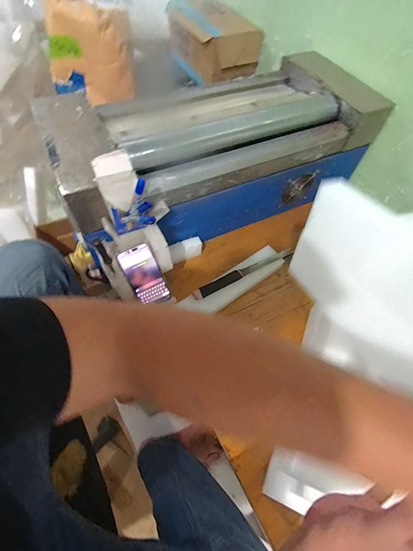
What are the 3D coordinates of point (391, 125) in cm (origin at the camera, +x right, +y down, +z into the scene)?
(52.2, -42.3, 78.1)

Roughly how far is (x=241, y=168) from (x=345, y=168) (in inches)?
16.70

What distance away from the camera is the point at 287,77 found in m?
0.858

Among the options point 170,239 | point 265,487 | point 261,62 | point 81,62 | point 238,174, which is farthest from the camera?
point 261,62

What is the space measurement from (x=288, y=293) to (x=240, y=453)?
408mm

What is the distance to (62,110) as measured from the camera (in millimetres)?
639

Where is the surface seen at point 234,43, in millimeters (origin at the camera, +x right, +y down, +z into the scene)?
(102, -836, 998)

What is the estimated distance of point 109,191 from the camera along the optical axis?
1.758 ft

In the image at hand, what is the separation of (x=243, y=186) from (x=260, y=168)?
0.060 metres

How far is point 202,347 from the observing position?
0.224m

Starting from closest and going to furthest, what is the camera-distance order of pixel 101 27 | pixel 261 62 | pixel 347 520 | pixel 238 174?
pixel 347 520 < pixel 238 174 < pixel 101 27 < pixel 261 62

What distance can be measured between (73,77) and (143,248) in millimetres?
833

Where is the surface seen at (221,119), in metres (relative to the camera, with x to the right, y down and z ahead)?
(0.038, -0.384, 0.680)

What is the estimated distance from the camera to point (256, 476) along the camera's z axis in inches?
21.41

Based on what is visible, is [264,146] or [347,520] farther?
[264,146]

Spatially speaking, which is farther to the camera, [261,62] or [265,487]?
[261,62]

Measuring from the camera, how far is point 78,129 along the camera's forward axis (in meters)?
0.600

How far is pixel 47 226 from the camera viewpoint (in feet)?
3.326

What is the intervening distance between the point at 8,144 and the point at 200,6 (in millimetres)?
969

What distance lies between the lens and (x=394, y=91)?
0.751 m

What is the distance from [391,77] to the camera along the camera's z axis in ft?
2.453

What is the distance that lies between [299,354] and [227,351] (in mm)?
55

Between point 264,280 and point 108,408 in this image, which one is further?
point 108,408
